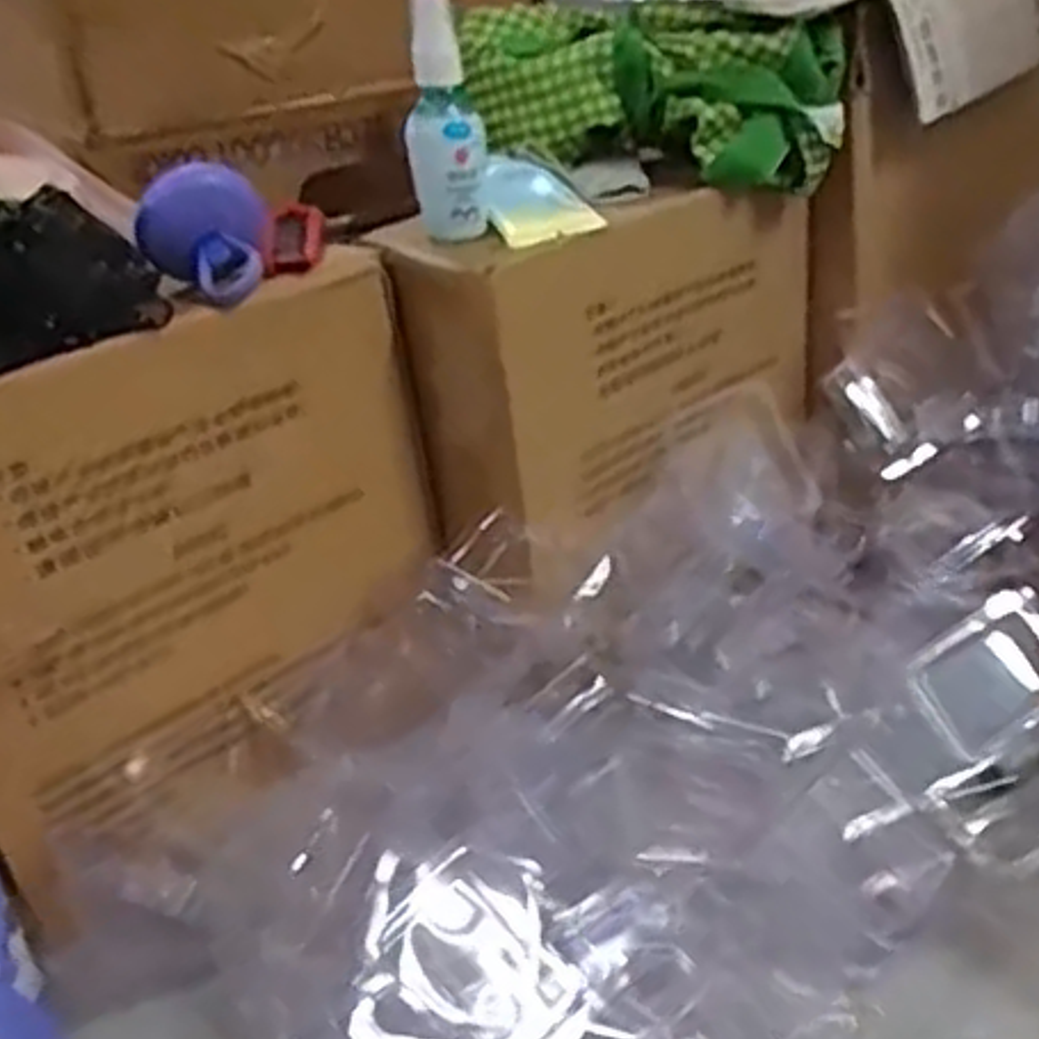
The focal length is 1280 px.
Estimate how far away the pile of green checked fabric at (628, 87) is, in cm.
74.8
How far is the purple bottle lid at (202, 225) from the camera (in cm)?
59.9
